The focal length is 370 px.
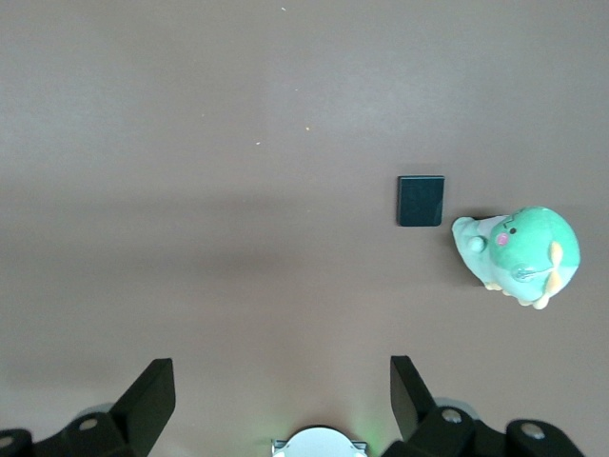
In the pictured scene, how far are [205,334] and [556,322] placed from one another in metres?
0.635

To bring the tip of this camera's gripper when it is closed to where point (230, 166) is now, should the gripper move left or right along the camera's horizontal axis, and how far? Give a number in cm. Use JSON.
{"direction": "left", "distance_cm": 11.4}

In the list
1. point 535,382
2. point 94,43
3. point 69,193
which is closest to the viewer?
point 94,43

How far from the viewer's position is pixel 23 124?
594mm

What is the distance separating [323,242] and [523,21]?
451 mm

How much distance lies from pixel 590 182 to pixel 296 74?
504mm

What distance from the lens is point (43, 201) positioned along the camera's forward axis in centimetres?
62.4

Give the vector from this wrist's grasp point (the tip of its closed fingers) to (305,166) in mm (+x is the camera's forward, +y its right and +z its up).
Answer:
(437, 9, 164)

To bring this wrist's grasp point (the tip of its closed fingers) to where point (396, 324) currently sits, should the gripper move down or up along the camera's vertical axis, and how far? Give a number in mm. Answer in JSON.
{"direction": "down", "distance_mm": 110}

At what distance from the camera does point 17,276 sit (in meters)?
0.659

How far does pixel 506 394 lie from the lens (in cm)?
69.1

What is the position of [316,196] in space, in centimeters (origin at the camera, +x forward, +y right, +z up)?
(61.2, 1.6, 5.5)

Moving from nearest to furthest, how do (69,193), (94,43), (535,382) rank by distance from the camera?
(94,43), (69,193), (535,382)

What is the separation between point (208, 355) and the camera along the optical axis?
0.687 meters

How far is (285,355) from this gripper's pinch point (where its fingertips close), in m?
0.548

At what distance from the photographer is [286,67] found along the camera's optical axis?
565 millimetres

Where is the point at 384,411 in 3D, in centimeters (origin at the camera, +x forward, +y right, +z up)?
(70.7, 15.1, -35.1)

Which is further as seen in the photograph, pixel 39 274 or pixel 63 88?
pixel 39 274

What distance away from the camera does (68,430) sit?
3.93 inches

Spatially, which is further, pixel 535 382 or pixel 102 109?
pixel 535 382

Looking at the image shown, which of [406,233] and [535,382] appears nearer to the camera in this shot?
[406,233]

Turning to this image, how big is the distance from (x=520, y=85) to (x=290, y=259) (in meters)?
0.457

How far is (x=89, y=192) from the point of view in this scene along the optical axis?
619 mm

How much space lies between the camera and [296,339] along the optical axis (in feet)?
2.211

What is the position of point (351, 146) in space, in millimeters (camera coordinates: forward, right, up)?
(592, 72, 135)

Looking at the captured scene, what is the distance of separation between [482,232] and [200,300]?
482mm

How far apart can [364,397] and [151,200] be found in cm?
53.1
